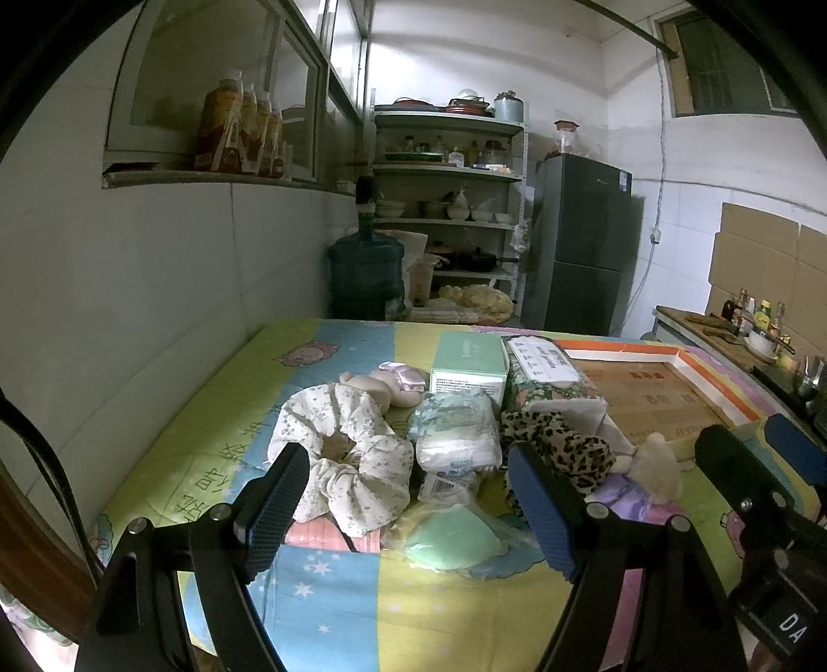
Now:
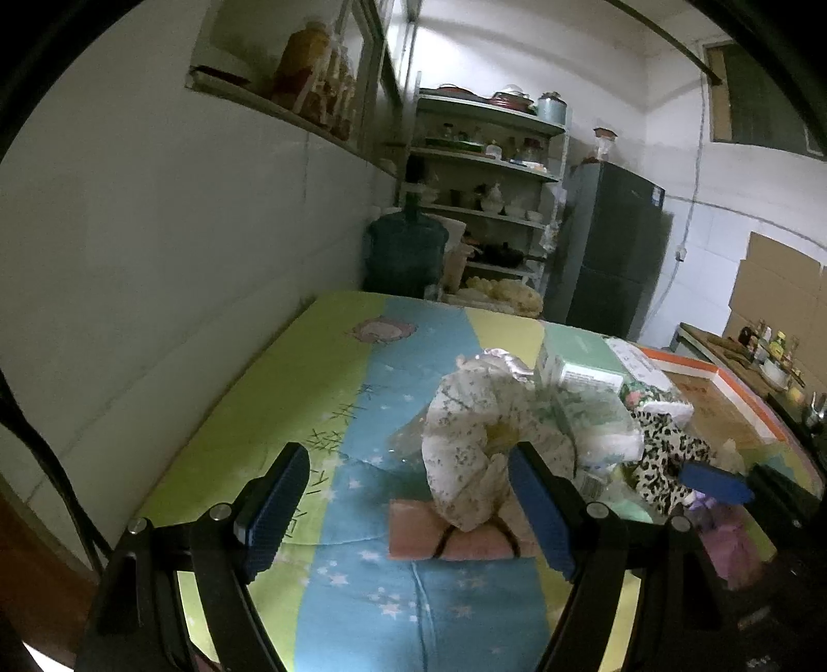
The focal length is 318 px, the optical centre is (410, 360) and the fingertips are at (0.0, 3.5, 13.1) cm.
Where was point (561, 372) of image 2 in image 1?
[433, 380]
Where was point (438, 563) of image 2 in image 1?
[289, 548]
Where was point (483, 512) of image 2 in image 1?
[311, 506]
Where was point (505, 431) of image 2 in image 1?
[342, 439]
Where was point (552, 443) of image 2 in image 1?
[378, 449]
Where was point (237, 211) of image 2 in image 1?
[166, 271]
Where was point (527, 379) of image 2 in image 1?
[417, 389]
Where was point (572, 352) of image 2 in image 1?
[450, 359]
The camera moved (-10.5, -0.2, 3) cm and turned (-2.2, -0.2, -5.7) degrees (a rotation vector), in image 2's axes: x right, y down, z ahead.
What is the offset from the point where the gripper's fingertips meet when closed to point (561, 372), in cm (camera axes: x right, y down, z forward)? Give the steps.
Match in image 1: (433, 380)
Lens distortion: too large to triangulate
Depth by eye ≈ 24.3 cm
Right of the camera ≈ 12.5 cm
Down from the camera ≈ 1.0 cm
Offset = (right, down, depth) - fingertips = (12.5, 1.0, 24.3) - (0.0, 3.5, 13.1) = (12.5, -2.5, 11.2) cm
Is that point where the fingertips would close? no
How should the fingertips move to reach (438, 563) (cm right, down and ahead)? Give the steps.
Match in image 1: (289, 548)
Lens distortion: too large to triangulate
Depth by eye ≈ 14.9 cm
Right of the camera ≈ 1.5 cm
Down from the camera ≈ 11.2 cm
Offset = (right, down, depth) - fingertips = (1.5, 11.2, 14.9) - (0.0, 3.5, 13.1) = (1.5, 7.7, 1.8) cm
Is that point where the fingertips would close? no
